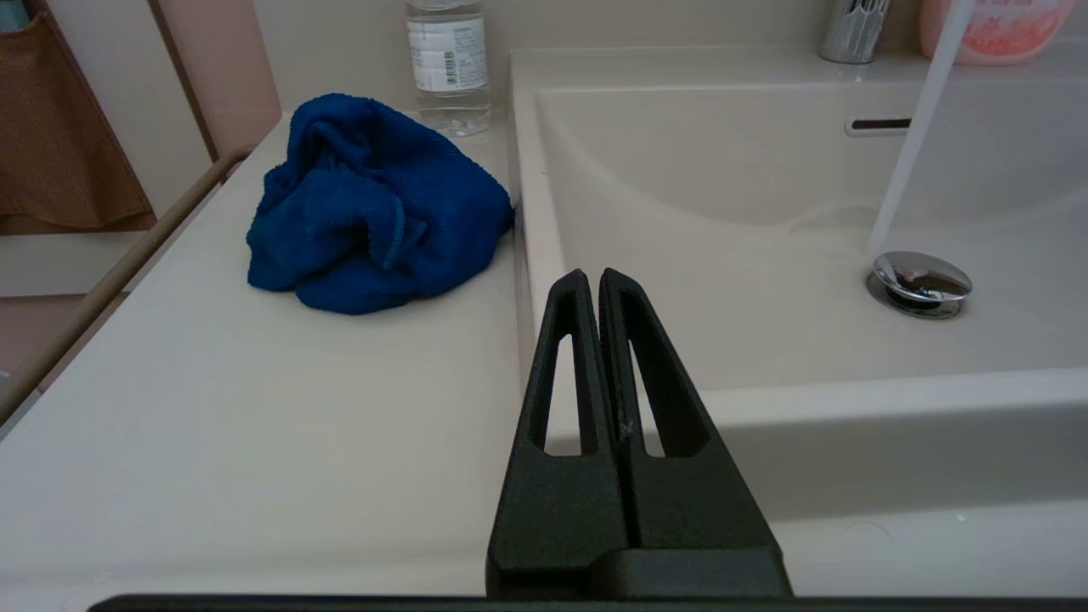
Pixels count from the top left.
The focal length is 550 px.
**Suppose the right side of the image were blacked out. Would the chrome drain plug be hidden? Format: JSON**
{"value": "yes"}

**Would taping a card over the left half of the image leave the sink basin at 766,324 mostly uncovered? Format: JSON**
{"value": "yes"}

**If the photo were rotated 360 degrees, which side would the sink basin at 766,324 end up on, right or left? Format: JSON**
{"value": "right"}

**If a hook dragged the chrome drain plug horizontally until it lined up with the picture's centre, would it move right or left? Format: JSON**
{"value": "left"}

